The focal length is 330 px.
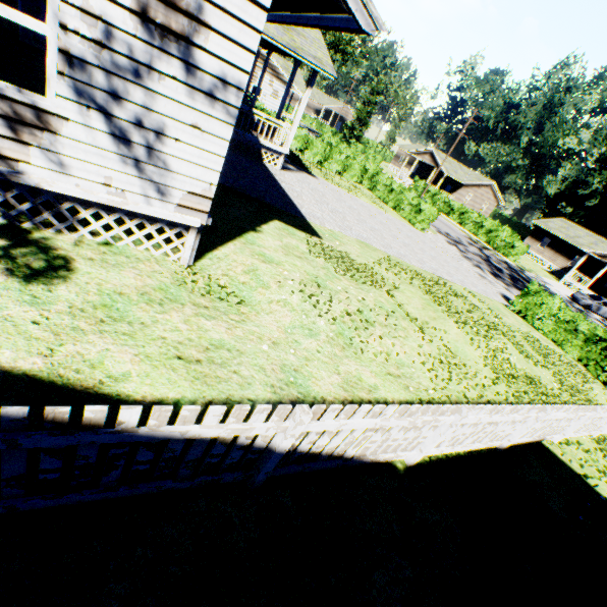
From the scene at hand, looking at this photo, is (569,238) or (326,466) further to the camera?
(569,238)

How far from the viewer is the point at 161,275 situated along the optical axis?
5.39m

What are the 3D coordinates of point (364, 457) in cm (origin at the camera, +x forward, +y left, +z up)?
(399, -75, -191)

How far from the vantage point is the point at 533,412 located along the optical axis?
5.35m

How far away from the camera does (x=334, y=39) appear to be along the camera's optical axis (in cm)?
4185

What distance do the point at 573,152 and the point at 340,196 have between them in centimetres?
7958

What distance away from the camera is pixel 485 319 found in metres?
11.3

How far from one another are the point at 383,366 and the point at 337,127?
84.7 metres

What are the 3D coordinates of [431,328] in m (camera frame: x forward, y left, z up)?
(8.26, -3.26, -0.64)

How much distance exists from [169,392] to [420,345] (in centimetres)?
574

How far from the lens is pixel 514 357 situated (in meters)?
10.2

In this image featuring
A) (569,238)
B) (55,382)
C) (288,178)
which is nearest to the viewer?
(55,382)

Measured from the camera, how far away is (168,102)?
14.5 feet

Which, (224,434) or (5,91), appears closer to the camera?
(224,434)

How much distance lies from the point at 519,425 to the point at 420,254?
519 inches

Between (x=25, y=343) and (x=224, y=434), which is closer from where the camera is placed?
(x=224, y=434)

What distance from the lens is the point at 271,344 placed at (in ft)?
17.6

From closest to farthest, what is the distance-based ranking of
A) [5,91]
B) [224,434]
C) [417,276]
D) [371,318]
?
[224,434] → [5,91] → [371,318] → [417,276]

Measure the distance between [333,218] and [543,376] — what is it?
31.1 feet

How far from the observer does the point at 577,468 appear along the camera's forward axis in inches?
262

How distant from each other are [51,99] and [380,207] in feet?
76.4

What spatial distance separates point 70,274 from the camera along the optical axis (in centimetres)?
449

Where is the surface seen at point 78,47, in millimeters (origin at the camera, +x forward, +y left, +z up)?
(3826, 2578, 2939)
